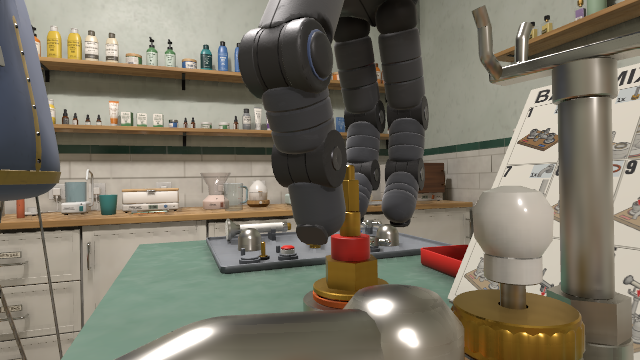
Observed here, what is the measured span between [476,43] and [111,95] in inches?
86.40

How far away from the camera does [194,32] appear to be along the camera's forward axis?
235.4 cm

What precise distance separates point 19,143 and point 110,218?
3.466 ft

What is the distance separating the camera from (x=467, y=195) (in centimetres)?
245.2

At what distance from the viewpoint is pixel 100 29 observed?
2181 millimetres

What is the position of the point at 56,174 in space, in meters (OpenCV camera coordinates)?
(-0.579, -0.012, 0.842)

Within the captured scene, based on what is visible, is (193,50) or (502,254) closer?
(502,254)

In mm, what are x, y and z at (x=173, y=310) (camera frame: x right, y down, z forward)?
(-170, 152, 445)

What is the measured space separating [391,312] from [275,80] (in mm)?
89

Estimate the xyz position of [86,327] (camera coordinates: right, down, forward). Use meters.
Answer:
(-0.242, 0.153, 0.397)

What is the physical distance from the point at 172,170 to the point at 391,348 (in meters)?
2.398

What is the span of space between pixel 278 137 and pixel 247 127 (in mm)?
2265

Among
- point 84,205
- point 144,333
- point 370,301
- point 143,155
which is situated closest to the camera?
point 370,301

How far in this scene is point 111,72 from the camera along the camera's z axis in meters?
2.163

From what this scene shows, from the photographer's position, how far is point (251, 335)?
0.238 feet

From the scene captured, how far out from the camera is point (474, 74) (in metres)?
2.378

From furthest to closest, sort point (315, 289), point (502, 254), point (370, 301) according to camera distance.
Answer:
point (315, 289) > point (502, 254) > point (370, 301)

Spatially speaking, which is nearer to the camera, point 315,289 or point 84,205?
point 315,289

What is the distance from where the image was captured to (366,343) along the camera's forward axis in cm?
8.5

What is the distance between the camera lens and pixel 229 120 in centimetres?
242.2

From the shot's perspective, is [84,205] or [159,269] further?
[84,205]

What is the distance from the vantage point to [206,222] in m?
1.853

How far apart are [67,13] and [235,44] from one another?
0.920 m
